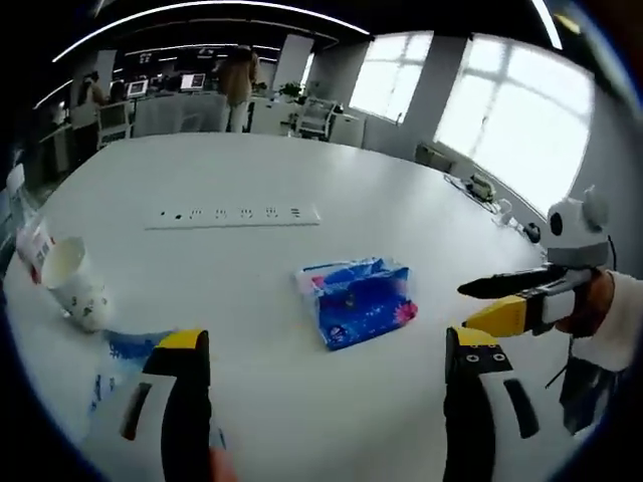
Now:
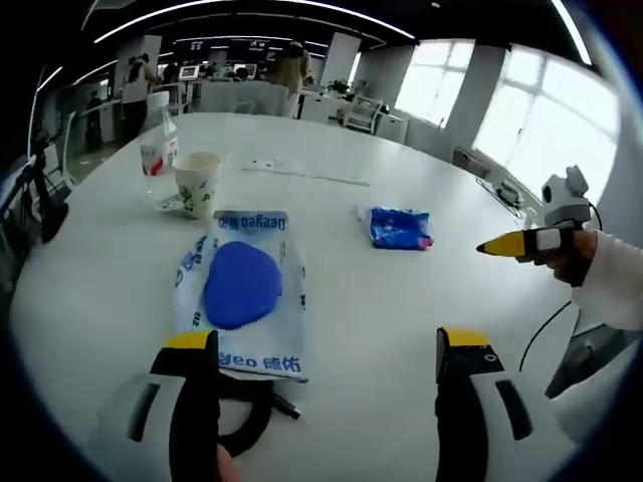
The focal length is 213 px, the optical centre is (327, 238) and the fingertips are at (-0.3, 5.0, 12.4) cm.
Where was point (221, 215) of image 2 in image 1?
[110, 337]
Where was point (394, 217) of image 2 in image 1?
[357, 289]
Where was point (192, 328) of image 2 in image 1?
out of view
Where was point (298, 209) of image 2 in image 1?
[217, 293]
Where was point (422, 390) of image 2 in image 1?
out of view
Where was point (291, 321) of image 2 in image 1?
out of view
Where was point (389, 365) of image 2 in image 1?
out of view
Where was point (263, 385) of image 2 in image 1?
out of view
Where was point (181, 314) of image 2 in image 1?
out of view
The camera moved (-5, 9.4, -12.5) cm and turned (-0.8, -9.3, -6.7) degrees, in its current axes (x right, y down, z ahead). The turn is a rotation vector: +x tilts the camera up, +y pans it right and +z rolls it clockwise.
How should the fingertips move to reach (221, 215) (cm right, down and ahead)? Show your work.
Match in image 1: (110, 337)
Lens distortion: too large to triangulate
Depth by eye ≈ 25.2 cm
Right of the camera ≈ -13.9 cm
Down from the camera ≈ -3.0 cm
Offset = (right, down, depth) - fingertips = (-13.9, -3.0, 25.2) - (-0.3, 5.0, 12.4) = (-13.6, -8.0, 12.8) cm
Between the fingers? no
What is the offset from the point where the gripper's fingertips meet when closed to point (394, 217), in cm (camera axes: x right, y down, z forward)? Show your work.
Match in image 1: (357, 289)
Lens distortion: small
Without the rotation = (357, 289) rotated by (0.8, 9.3, 6.7) degrees = (387, 293)
Parallax in y = 293 - 217 = 76 px
Pixels from centre = 293 - 238 = 55 px
Depth = (focal length * move down - pixels from centre * move ahead) / parallax = (213 * 9.4 - 55 * (-12.5)) / 76 = (2002.2 - (-687.5)) / 76 = 2689.7 / 76 = 35.4 cm
Right of the camera ≈ 11.5 cm
Down from the camera ≈ -3.7 cm
Offset = (right, down, depth) - fingertips = (11.5, -3.7, 35.4) - (-0.3, 5.0, 12.4) = (11.8, -8.7, 23.0) cm
Between the fingers? no
